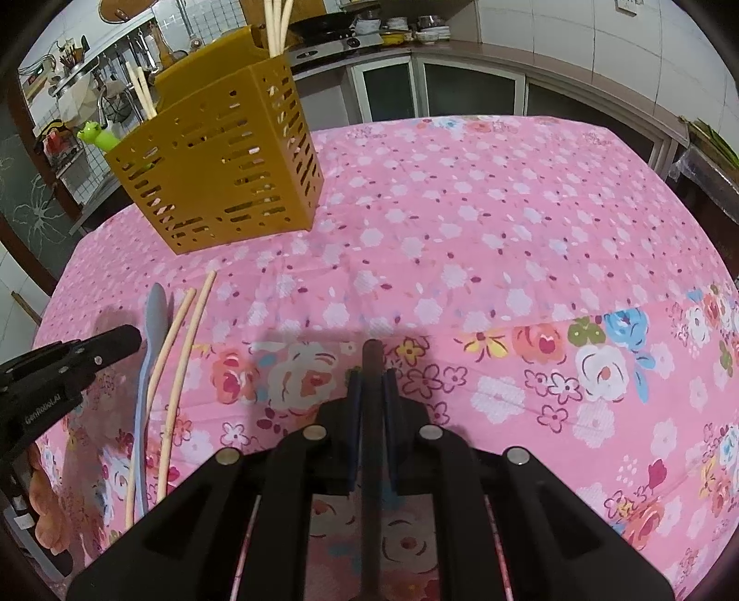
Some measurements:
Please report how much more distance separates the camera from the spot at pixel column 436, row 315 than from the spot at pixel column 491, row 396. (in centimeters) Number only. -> 2.8
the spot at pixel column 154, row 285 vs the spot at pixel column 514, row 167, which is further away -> spot at pixel column 514, row 167
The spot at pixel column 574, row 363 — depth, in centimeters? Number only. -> 11.9
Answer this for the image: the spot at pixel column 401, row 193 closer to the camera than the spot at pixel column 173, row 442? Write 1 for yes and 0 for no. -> 0
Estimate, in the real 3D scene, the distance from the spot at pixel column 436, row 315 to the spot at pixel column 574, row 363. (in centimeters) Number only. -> 8.2
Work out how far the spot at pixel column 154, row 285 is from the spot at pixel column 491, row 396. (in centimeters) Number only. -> 23.7
